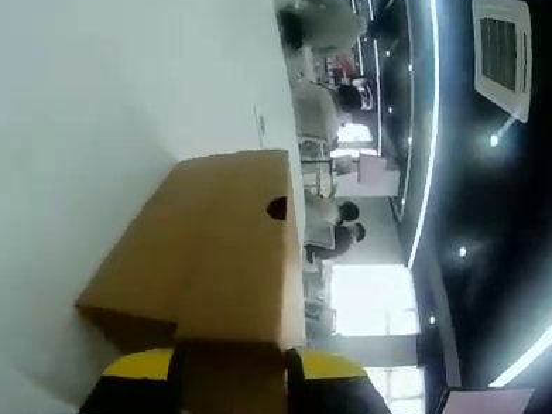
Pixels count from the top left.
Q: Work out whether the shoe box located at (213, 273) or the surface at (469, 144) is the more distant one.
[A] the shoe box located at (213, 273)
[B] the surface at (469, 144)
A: [B]
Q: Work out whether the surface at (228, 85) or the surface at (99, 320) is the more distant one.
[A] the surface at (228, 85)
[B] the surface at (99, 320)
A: [A]
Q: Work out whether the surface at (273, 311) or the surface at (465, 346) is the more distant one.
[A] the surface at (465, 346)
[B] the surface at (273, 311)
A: [A]
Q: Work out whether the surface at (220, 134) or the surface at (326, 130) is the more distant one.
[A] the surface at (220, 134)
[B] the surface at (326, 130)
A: [B]
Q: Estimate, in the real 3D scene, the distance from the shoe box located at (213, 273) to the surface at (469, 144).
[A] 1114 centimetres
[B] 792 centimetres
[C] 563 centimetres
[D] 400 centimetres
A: [D]
